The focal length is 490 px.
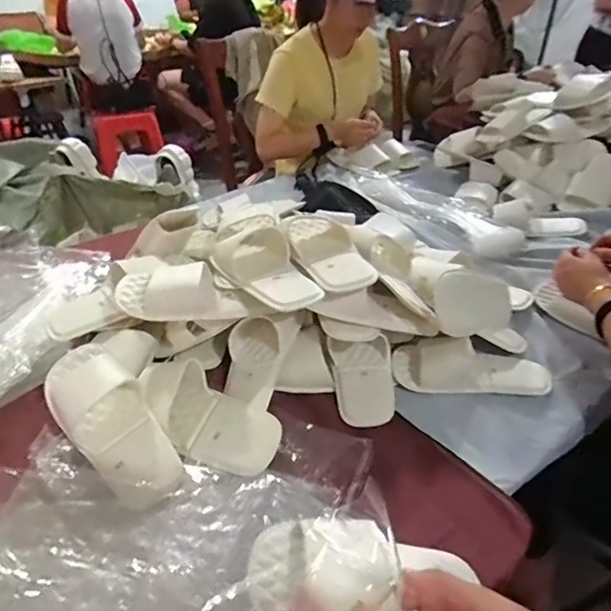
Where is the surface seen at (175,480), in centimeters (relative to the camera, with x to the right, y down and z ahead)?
(-15.1, 20.3, 57.2)

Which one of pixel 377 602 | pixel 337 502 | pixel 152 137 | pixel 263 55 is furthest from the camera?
pixel 152 137

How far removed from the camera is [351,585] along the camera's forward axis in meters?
0.407

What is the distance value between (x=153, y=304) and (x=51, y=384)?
160 millimetres

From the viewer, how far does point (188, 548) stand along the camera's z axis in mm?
518

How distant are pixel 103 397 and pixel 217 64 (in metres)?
1.210

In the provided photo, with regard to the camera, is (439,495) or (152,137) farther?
(152,137)

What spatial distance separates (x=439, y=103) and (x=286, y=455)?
4.883 ft

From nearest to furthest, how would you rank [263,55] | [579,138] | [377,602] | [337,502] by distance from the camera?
[377,602]
[337,502]
[579,138]
[263,55]

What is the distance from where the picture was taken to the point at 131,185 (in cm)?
131.8

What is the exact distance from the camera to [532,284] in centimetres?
91.3

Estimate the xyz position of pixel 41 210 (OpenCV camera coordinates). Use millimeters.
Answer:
(-724, -261, 1352)

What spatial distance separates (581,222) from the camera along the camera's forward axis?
1.045 metres

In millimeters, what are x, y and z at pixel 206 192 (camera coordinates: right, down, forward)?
(-449, -513, 2251)

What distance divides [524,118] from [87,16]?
169.5cm

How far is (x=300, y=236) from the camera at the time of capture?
79.7cm

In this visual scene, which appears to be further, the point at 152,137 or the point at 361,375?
the point at 152,137

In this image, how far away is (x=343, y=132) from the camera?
1308 mm

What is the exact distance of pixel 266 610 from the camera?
1.330 feet

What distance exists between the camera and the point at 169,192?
1291mm

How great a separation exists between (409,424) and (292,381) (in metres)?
0.174

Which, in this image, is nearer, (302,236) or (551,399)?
(551,399)

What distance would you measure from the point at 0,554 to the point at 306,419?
1.212 ft
